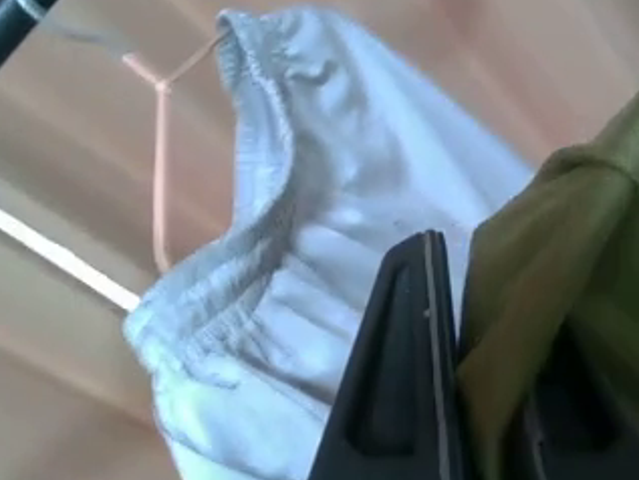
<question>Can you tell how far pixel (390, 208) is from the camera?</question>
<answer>about 0.454 meters</answer>
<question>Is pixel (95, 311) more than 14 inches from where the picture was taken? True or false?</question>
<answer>true</answer>
